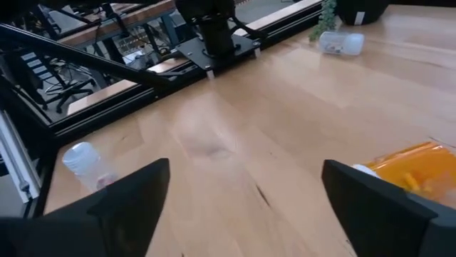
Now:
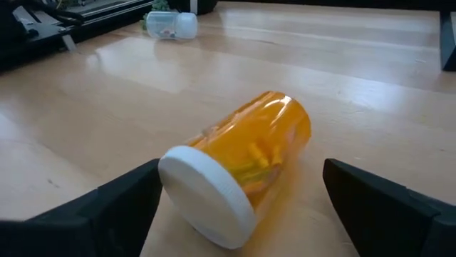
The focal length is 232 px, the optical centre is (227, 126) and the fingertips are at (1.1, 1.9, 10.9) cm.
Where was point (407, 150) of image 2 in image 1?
out of view
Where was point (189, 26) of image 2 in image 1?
[356, 45]
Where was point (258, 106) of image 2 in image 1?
[417, 151]
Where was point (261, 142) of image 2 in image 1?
[415, 173]
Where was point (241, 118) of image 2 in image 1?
[402, 157]
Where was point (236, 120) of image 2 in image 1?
[398, 158]
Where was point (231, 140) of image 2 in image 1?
[392, 169]
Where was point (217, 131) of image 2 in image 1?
[383, 162]
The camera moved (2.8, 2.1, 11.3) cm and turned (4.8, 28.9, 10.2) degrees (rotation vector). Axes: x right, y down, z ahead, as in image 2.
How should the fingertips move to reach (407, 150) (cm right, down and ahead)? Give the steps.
Match in image 1: out of view, so can't triangulate
Estimated depth ≈ 12.9 cm
Right of the camera ≈ 10.2 cm
Down from the camera ≈ 1.3 cm
Offset = (right, down, depth) − fingertips = (10.2, 1.3, 12.9) − (1.1, 1.9, 10.9) = (9.1, -0.6, 2.0) cm
Is that point where the fingertips would close? no
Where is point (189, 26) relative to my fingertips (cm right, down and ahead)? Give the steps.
Match in image 1: (356, 45)
Lens distortion: small
Without the rotation = (356, 45) rotated by (-4.8, -28.9, -10.2) degrees = (215, 65)
Shift in y = 65 − 26 = 39 px
Pixels from centre = 65 − 126 = -61 px
Depth = (focal length × move down − pixels from centre × move ahead) ÷ shift = (232 × 2.1 − (-61) × 11.3) ÷ 39 = (487.2 − (-689.3)) ÷ 39 = 1176.5 ÷ 39 = 30.2 cm
Right of the camera = (x − centre x) × depth ÷ focal length = (189 − 227) × 30.2 ÷ 232 = -4.9 cm
Down from the camera = (y − centre y) × depth ÷ focal length = (26 − 126) × 30.2 ÷ 232 = -13.0 cm
Offset = (right, down, depth) − fingertips = (-4.9, -13.0, 30.2) − (1.1, 1.9, 10.9) = (-6.0, -14.9, 19.3) cm
Is that point where the fingertips would close? no
